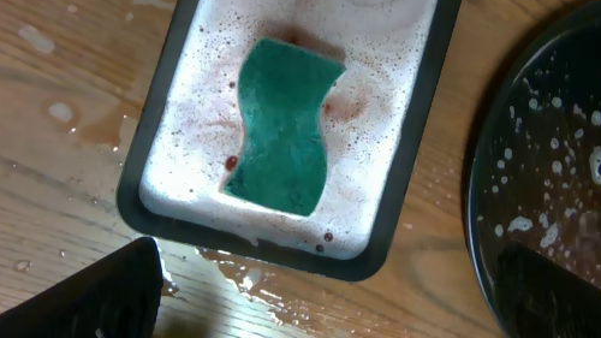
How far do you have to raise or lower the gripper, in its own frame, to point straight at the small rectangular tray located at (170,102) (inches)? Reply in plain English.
Move 1.5 inches down.
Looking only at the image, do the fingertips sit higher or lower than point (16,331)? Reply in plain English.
In the image, the fingertips appear higher than point (16,331).
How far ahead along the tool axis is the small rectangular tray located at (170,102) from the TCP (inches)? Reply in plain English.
Around 7.2 inches to go.
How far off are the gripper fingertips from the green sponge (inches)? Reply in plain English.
About 7.3 inches straight-line.
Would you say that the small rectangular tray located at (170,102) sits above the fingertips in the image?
Yes.
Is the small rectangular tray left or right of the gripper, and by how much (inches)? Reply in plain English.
Just about 4.4 inches to the left.
